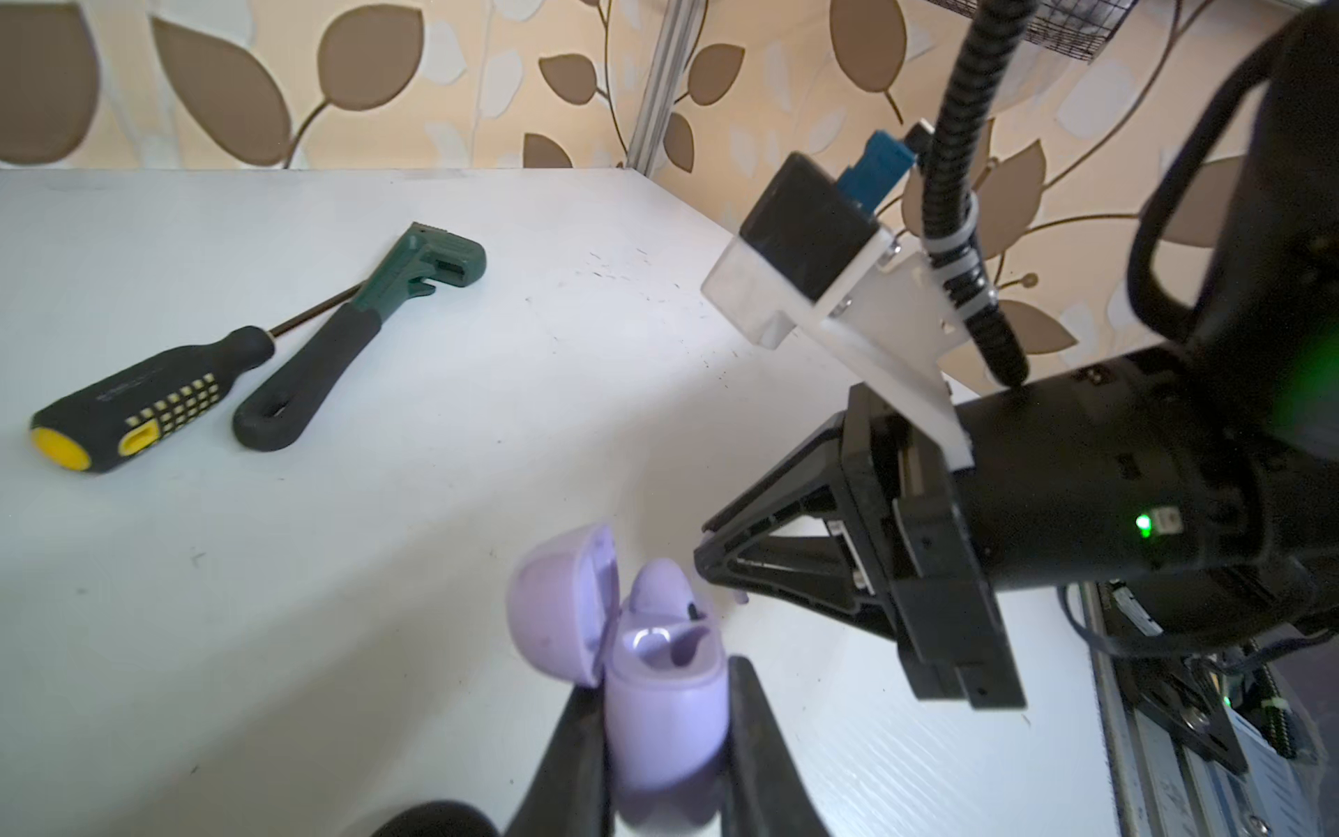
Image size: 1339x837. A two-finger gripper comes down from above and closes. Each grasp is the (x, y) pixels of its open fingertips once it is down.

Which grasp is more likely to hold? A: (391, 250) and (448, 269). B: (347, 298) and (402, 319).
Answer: B

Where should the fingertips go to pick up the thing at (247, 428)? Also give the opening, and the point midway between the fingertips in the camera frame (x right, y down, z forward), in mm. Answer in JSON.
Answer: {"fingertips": [[308, 301], [440, 317]], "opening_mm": 75, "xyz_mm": [-192, -66, 308]}

